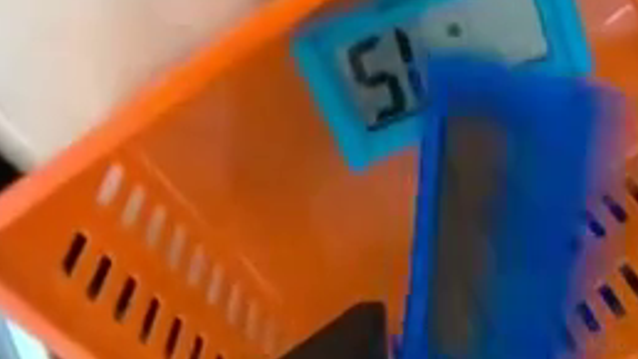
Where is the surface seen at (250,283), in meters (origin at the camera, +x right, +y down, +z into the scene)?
(-0.016, 0.027, 0.211)

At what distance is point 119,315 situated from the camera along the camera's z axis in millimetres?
163

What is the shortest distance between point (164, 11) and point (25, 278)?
0.071 meters

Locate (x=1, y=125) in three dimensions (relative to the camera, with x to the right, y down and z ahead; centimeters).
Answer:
(-7.1, -1.2, 19.8)

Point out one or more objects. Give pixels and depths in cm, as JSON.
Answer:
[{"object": "orange tray", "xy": [335, 226], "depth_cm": 20.8}]

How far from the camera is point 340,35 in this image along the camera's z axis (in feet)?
0.528

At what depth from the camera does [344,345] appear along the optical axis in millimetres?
91

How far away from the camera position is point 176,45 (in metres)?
0.191

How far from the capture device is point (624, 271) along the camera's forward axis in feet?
0.611

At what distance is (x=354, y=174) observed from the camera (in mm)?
202

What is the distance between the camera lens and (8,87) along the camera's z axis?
194 mm

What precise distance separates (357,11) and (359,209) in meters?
0.062

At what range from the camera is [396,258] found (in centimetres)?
20.9

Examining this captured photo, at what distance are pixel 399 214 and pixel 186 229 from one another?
0.052 metres

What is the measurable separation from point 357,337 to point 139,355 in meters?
0.080
